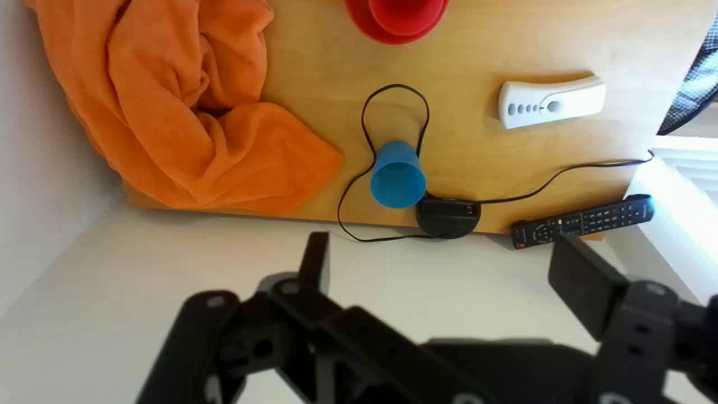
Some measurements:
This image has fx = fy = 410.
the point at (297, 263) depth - 24.9in
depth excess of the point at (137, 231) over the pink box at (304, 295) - no pink box visible
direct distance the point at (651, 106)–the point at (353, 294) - 19.1in
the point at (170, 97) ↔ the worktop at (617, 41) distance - 22.0in
